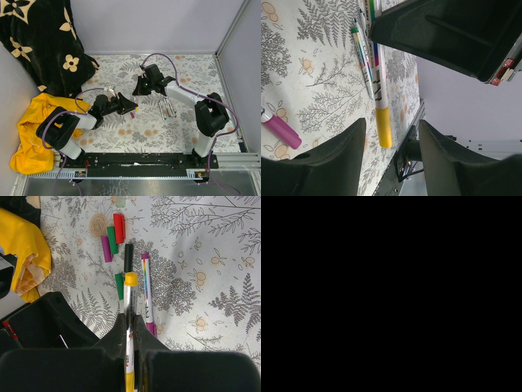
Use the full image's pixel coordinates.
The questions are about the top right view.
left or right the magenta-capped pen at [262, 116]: left
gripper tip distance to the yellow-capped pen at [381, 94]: 0.032 m
